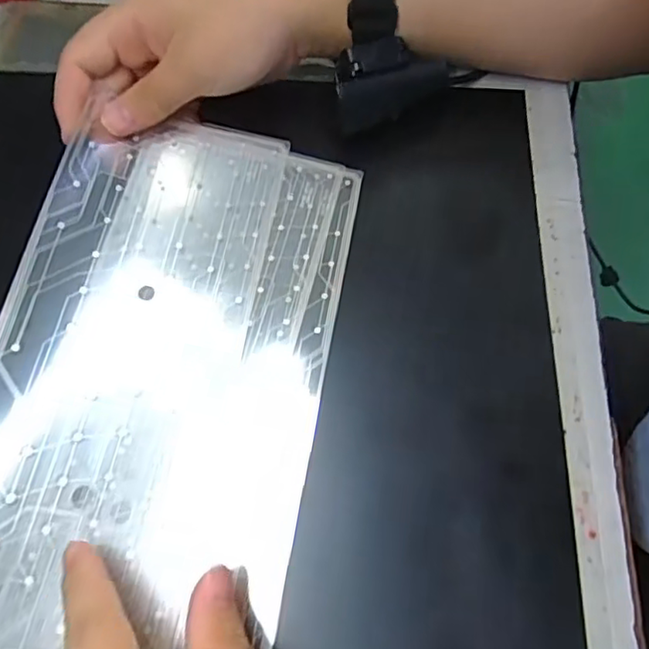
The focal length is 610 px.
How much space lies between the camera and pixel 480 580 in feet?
0.884

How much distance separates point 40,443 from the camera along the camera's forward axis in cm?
29.2

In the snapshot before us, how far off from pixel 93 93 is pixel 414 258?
18.9 centimetres

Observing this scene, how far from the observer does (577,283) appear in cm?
31.1

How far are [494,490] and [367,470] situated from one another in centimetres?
5.7

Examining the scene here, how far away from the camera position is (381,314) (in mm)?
312

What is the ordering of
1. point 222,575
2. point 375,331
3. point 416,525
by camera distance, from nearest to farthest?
point 222,575 → point 416,525 → point 375,331

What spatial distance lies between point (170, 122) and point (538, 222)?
21.2 cm

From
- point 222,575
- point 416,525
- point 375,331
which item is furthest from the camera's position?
point 375,331

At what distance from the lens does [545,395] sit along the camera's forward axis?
0.290 meters

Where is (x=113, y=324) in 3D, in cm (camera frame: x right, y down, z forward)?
(-10.1, -0.3, 30.8)

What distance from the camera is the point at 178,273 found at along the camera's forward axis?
0.318m

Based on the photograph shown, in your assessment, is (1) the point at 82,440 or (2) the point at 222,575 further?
(1) the point at 82,440

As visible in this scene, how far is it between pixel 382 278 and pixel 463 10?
16.7 centimetres

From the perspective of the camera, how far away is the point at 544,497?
27.6cm

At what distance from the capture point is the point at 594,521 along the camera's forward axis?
272 mm

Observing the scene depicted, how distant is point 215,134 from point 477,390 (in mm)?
199

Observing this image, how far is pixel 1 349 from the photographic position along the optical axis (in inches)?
11.54

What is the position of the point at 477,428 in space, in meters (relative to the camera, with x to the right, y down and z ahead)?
(0.072, 0.046, 0.290)

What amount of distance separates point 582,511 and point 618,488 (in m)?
0.020

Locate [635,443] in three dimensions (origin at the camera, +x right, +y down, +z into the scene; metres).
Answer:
(0.242, 0.089, 0.475)

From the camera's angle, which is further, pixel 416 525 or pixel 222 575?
pixel 416 525

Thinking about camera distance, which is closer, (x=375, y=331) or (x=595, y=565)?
(x=595, y=565)
